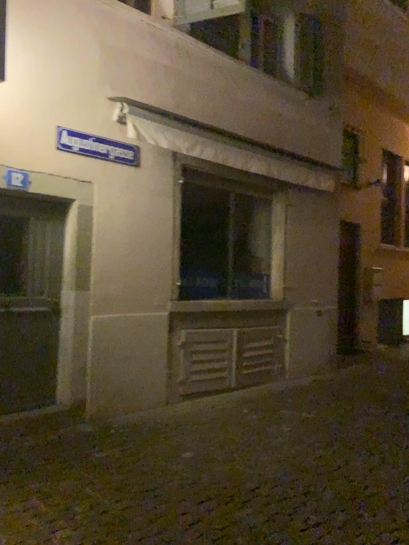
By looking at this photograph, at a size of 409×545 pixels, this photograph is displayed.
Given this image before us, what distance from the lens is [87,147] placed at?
4640mm

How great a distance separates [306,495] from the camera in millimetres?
3367

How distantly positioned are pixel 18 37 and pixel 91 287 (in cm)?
226

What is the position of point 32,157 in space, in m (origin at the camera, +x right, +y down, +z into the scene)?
(-1.51, -1.01, 4.29)

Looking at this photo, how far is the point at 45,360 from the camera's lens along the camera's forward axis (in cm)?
454

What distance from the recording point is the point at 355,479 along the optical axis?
12.0ft

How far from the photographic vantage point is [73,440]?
13.4ft

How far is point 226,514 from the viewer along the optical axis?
121 inches

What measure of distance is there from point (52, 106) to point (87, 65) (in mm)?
605

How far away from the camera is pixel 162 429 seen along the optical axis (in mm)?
4450

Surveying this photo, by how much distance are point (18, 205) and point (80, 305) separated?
1080 millimetres

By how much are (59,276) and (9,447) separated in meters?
1.53

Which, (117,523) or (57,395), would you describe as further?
(57,395)

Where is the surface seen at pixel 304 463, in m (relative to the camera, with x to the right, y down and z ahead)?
(0.80, 1.52, 3.90)

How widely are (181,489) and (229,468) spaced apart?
508 mm

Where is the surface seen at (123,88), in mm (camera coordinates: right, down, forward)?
(-818, -1865, 4955)

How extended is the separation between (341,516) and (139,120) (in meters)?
3.83

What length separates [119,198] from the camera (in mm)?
4899

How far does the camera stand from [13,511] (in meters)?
2.98
